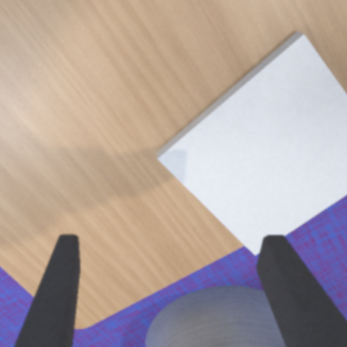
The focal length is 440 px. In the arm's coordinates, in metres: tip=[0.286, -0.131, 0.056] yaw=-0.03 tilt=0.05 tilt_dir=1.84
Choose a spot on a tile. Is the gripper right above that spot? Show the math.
Tile: at (276, 147)
Where the gripper would land: (155, 154)
Offset right in the image ≈ 0.053 m
Offset up in the image ≈ 0.007 m
Image right, in the arm's axes = (cos(yaw), sin(yaw)) = (cos(-0.03), sin(-0.03)) = (1.000, -0.030)
Image up, in the arm's axes = (-sin(yaw), cos(yaw)) = (0.030, 1.000)
Move = offset right × image right + offset up × image up = 0.053 × (1.000, -0.030) + 0.007 × (0.030, 1.000) = (0.053, 0.005) m
Goal = tip + move = (0.286, -0.131) + (0.053, 0.005) = (0.339, -0.126) m
Distance to move = √(0.053² + 0.005²) = 0.053 m
Lined up (within 0.02 m)? 0.053 ≥ 0.02, so no
